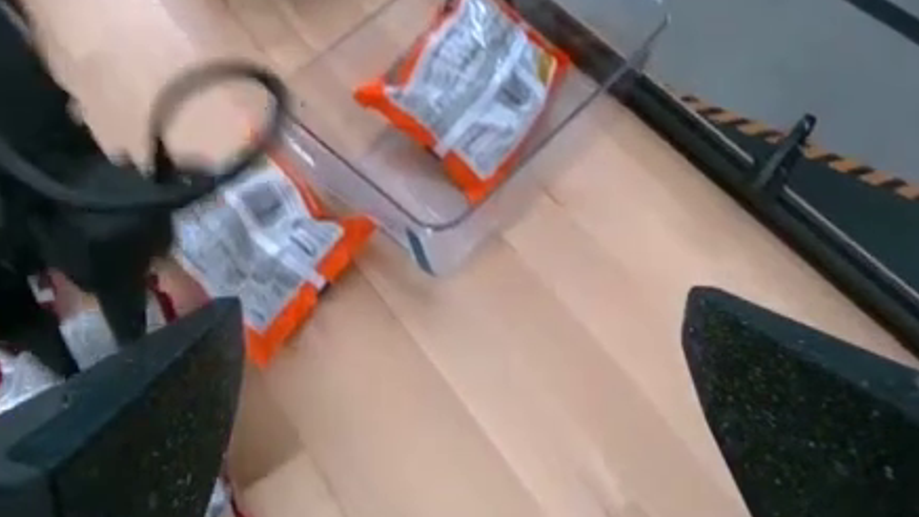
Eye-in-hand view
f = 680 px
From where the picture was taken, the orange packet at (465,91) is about 48.0 centimeters away.
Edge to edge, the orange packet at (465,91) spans 10.3 centimeters.
